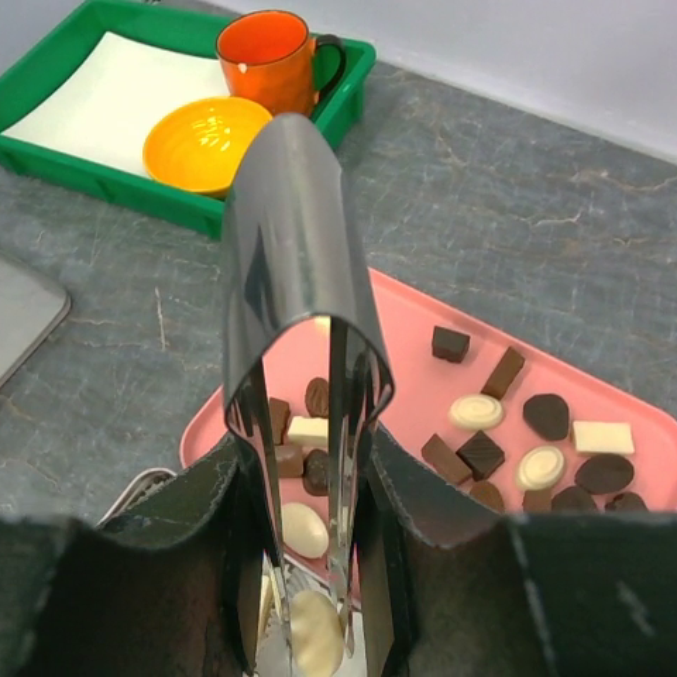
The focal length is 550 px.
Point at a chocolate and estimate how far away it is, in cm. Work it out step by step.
Location: (547, 415)
Endpoints: (523, 417), (569, 417)
Span in the image = 569 - 523 = 46 px
True span ≈ 3.0 cm
Distance from the camera = focal length · true span / span in the image = 550 · 3.0 / 46 = 35.9 cm
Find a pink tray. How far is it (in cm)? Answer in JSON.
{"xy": [430, 384], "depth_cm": 41.3}
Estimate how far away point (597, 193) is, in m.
0.492
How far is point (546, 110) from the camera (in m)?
0.557
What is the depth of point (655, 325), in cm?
42.1
